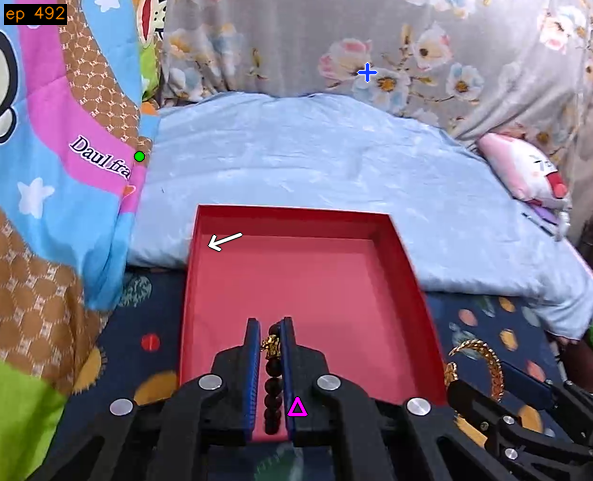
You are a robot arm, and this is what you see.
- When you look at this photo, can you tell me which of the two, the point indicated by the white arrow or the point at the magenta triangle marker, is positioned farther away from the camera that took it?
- The point indicated by the white arrow.
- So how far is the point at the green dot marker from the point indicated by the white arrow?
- 25.1 cm.
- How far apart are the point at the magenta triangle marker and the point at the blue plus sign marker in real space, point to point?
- 107.7 cm.
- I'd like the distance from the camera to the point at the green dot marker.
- 44.2 cm.
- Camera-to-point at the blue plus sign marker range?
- 89.4 cm.
